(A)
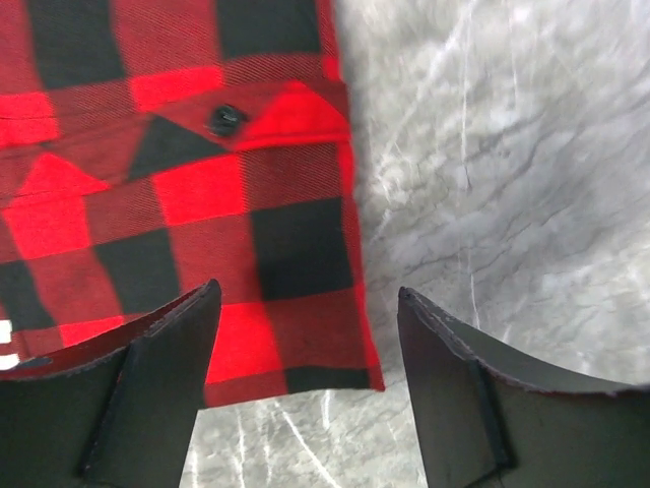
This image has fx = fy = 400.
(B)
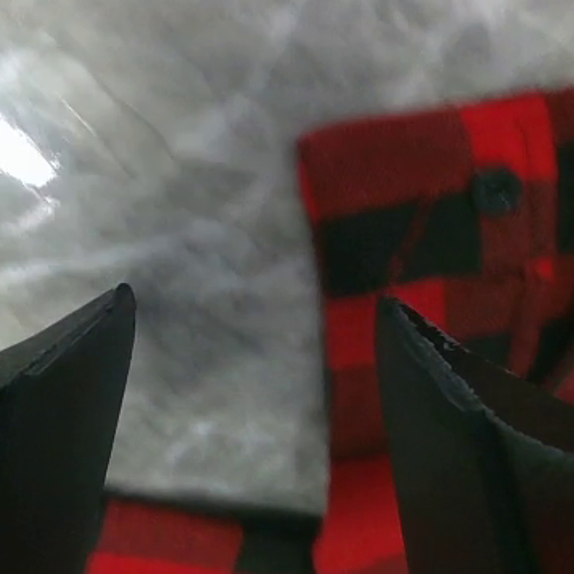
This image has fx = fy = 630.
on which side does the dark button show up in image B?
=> Right
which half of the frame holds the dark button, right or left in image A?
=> Left
